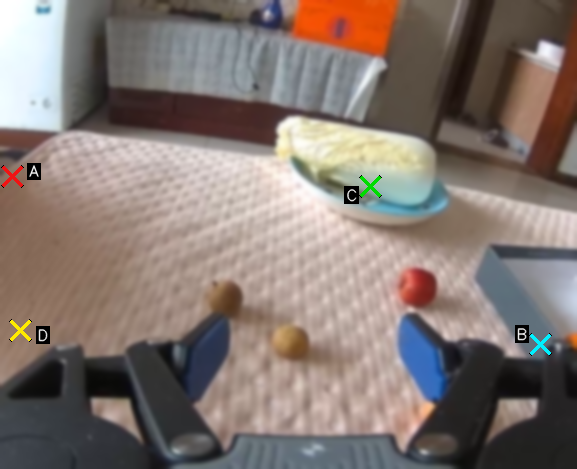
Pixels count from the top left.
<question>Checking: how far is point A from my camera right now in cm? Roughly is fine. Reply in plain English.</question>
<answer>From the viewpoint of this photo, point A is 39 cm away.</answer>
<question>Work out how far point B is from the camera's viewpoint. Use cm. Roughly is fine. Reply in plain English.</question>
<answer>Point B sits 29 cm from the camera.</answer>
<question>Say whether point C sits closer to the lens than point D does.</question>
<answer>No</answer>
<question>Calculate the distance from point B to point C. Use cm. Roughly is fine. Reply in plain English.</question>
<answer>Taking depth into account, point B and point C are 26 cm apart.</answer>
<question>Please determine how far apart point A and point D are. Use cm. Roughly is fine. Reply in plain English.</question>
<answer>Point A and point D sit about 23 cm from each other.</answer>
